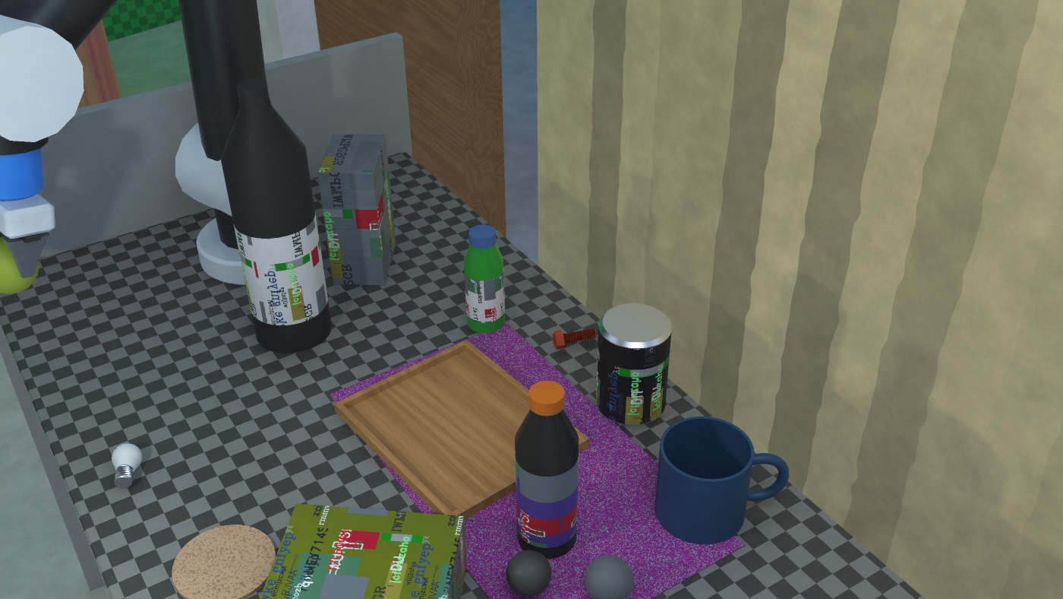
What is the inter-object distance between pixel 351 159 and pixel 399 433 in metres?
0.352

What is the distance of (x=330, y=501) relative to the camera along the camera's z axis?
105.2cm

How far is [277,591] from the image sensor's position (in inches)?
34.71

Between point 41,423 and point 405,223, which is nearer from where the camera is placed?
point 41,423

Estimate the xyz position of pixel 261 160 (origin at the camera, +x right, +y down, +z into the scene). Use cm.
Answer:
(-27.4, -14.2, 110.2)

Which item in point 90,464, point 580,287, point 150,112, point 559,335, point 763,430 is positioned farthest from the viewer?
point 580,287

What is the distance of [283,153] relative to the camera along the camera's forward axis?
43.73 inches

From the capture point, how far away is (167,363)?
4.022ft

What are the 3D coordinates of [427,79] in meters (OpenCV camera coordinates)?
(-0.229, -0.482, 2.381)

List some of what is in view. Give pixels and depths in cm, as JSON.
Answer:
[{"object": "can", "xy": [632, 363], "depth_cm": 107.9}, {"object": "bottle", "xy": [276, 225], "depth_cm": 114.1}]

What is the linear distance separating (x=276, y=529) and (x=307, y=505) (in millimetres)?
85

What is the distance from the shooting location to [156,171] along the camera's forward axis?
1.431m

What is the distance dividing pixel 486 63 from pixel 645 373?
132.3cm

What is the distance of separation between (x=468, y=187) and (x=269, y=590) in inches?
62.85

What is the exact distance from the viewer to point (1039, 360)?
1073mm

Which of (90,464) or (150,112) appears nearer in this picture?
(90,464)

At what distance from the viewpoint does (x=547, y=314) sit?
1295 millimetres

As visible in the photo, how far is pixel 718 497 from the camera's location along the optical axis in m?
0.966
